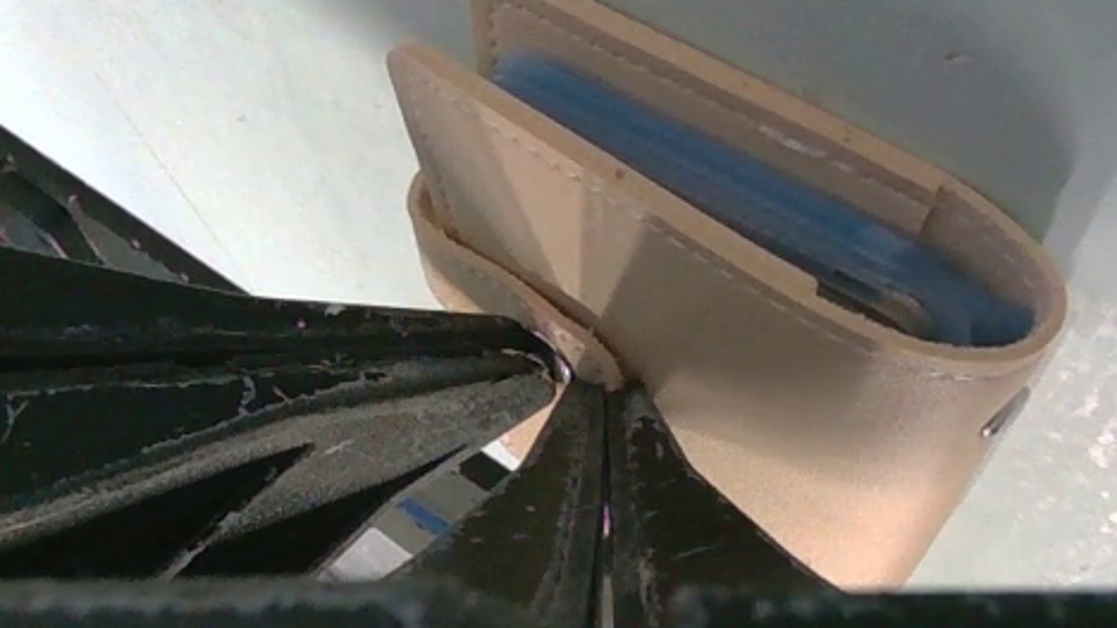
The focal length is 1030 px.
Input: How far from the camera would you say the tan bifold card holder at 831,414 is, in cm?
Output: 11.0 centimeters
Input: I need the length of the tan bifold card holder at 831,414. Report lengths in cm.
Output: 7.6 centimeters
